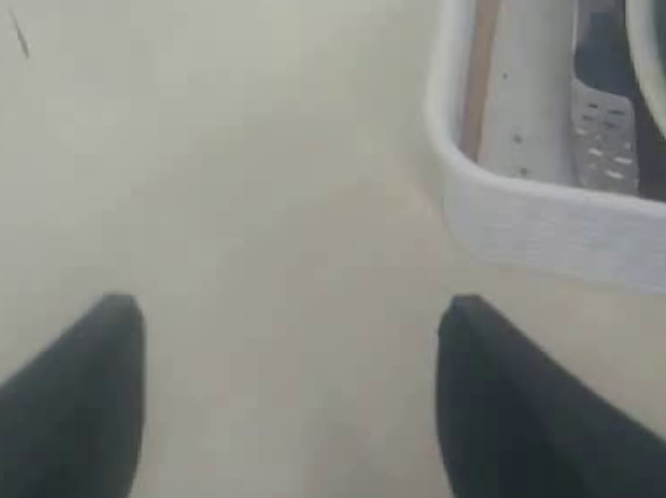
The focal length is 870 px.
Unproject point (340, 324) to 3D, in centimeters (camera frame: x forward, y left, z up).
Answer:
(27.0, -0.2, -2.3)

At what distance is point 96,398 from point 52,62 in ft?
0.772

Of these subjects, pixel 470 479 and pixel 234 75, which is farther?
pixel 234 75

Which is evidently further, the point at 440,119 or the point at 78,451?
the point at 440,119

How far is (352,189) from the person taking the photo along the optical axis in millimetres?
283

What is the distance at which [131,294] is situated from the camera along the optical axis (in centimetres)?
27.6

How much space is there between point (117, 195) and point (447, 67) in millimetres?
136

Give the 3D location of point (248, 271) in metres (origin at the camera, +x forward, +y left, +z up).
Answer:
(0.276, 0.027, -0.007)

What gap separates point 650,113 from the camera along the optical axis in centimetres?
21.0

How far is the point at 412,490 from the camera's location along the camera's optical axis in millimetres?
257

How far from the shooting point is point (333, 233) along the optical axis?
0.279 meters

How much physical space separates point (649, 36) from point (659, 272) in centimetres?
6.5

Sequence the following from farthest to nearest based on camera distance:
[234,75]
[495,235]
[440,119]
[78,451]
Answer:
[234,75] > [495,235] > [440,119] > [78,451]

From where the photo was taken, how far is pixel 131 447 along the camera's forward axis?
0.115 meters

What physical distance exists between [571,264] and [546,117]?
0.185 feet

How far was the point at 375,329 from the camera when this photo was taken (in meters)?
0.270

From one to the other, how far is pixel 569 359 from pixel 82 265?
6.01 inches

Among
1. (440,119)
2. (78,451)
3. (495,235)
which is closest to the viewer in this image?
(78,451)

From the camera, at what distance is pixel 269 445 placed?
0.859ft

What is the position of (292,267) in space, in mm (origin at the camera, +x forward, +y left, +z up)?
(276, 13, -6)

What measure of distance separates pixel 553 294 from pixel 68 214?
0.157 meters

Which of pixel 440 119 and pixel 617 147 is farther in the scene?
pixel 617 147

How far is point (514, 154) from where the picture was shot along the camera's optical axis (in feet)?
0.922
